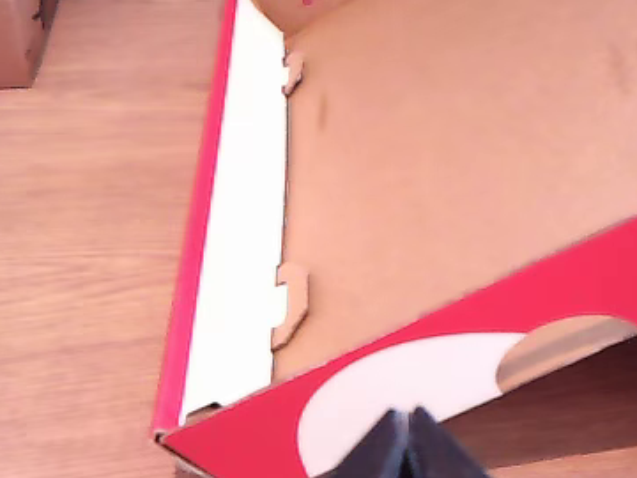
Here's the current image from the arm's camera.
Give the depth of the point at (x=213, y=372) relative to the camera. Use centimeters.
25.5 cm.
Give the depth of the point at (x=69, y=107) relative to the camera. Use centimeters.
47.1 cm.
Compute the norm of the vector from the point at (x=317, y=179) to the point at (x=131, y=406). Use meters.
0.127 m.
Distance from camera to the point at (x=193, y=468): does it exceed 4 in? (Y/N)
Y.
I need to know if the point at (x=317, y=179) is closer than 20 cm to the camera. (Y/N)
N.
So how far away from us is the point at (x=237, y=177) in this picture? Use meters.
0.340 m.
